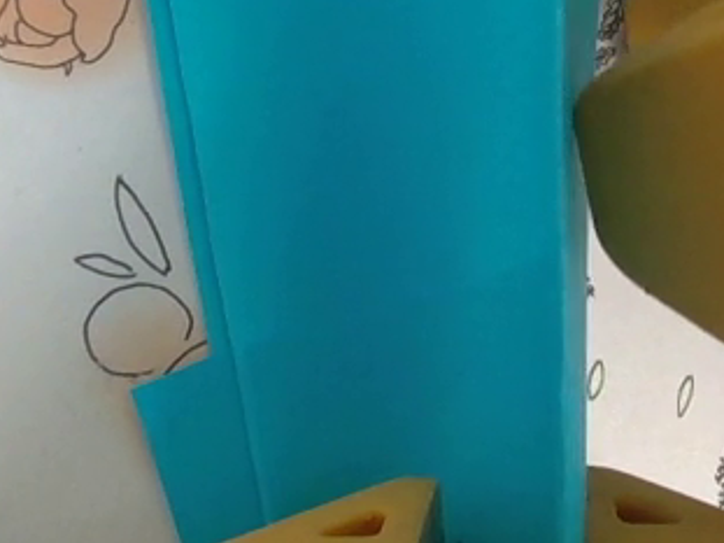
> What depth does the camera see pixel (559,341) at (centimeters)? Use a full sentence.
Relative to the camera, pixel (559,341) sits at a depth of 7.5 centimeters.
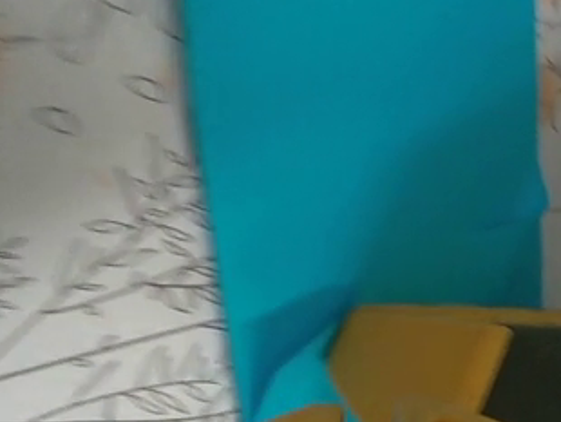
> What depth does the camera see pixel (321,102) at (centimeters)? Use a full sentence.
Relative to the camera, pixel (321,102) sits at a depth of 14.1 centimeters.
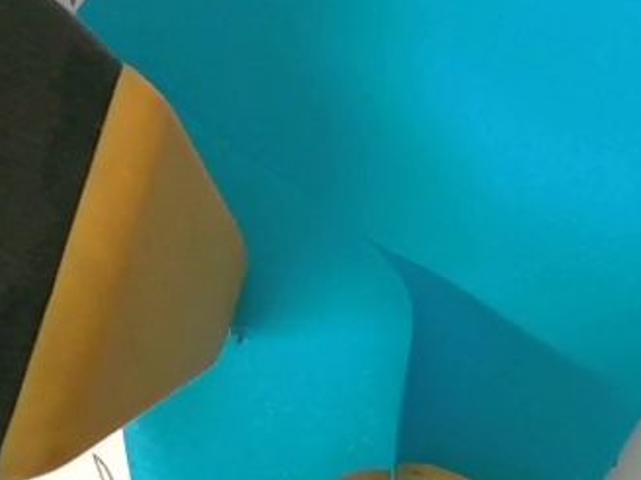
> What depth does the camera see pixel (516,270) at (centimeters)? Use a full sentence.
Relative to the camera, pixel (516,270) sits at a depth of 9.1 centimeters.
